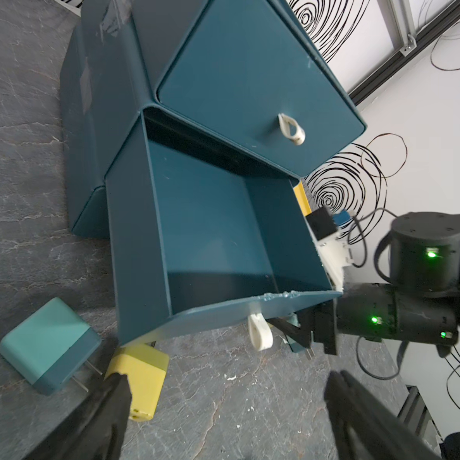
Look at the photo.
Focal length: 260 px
| left/right shift for the drawer near <216, 259> | 1.1 cm to the left |
